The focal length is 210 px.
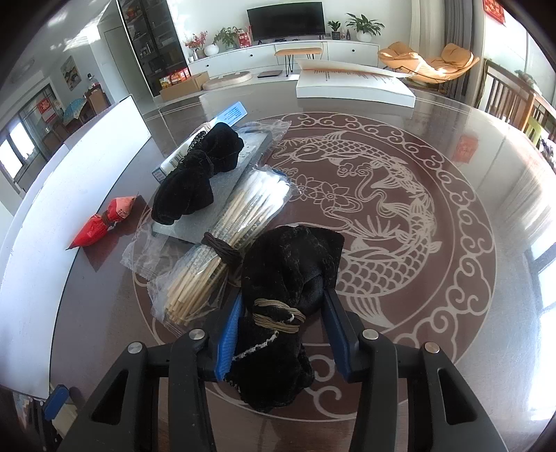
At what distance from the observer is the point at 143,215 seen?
20.3 centimetres

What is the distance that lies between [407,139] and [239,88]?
0.365m

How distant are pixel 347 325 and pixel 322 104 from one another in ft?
1.040

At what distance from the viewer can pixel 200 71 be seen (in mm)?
2048

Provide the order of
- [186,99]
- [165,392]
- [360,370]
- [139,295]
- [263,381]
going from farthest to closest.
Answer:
[186,99]
[139,295]
[165,392]
[263,381]
[360,370]

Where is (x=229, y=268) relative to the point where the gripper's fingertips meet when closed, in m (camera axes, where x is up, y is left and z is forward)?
(0.016, 0.036, 0.009)

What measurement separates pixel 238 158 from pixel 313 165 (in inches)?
2.97

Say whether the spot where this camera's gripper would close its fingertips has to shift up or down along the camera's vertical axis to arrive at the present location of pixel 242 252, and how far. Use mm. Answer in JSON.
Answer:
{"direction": "up", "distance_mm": 28}

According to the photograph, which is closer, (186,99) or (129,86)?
(186,99)

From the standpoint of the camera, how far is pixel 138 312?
14.2 cm

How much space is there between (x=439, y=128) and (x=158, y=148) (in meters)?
0.447

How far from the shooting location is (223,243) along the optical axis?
130 mm

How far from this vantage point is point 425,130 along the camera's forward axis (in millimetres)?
225

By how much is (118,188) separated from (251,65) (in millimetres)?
2678

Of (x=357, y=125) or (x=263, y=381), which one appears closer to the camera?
(x=263, y=381)

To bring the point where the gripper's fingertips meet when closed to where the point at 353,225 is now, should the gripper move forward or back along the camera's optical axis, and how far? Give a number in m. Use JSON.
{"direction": "forward", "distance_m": 0.030}

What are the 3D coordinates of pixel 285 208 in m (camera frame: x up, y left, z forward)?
(0.025, -0.003, 0.177)

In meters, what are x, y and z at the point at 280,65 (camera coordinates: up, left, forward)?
(2.052, 0.005, 1.943)

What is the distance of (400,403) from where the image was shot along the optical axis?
86mm

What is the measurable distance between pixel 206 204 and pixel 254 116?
195 mm

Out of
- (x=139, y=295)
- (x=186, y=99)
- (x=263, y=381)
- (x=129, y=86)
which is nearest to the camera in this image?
(x=263, y=381)

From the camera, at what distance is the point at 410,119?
241 millimetres

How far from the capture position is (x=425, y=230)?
0.147 metres

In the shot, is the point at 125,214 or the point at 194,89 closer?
the point at 125,214

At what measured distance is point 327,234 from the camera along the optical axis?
0.414 feet

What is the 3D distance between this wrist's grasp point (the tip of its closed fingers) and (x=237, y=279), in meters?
0.036

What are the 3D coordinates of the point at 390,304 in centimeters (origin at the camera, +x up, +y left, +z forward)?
(-4.3, -7.2, 12.3)
